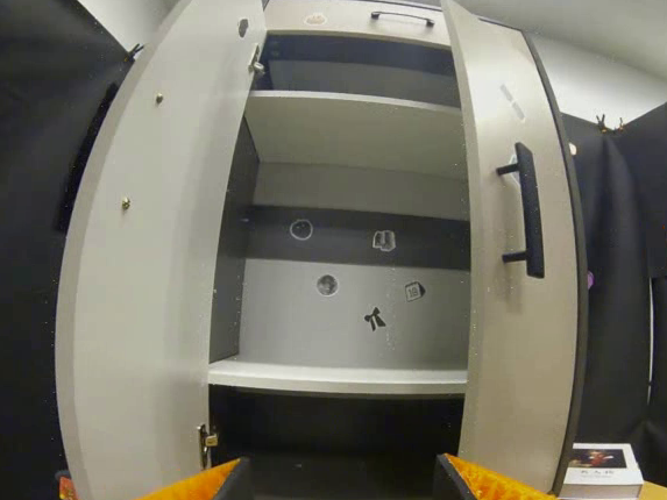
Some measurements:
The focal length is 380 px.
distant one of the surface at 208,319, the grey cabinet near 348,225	the grey cabinet near 348,225
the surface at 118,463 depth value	16 cm
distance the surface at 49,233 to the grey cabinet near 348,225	75 cm
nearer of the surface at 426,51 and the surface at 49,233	the surface at 426,51
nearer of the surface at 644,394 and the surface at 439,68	the surface at 439,68
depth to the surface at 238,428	58 cm
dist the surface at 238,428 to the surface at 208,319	35 cm
